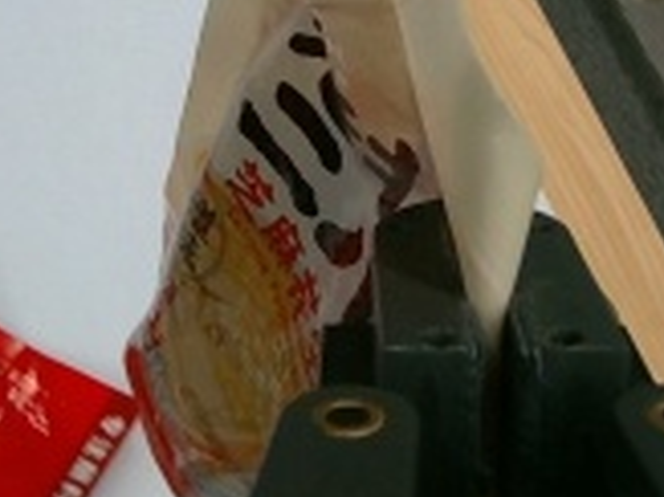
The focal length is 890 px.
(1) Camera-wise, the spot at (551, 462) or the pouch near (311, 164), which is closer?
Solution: spot at (551, 462)
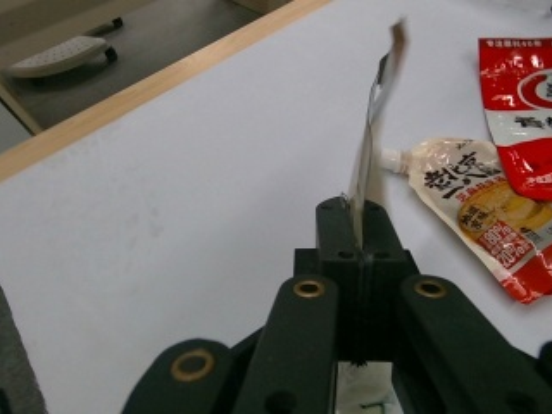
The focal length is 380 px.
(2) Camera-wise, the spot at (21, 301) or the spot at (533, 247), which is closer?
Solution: spot at (533, 247)
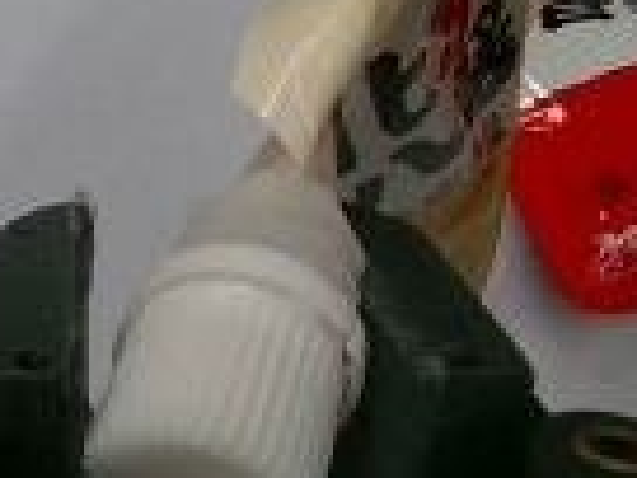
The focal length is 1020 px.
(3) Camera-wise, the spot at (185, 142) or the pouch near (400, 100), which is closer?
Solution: pouch near (400, 100)
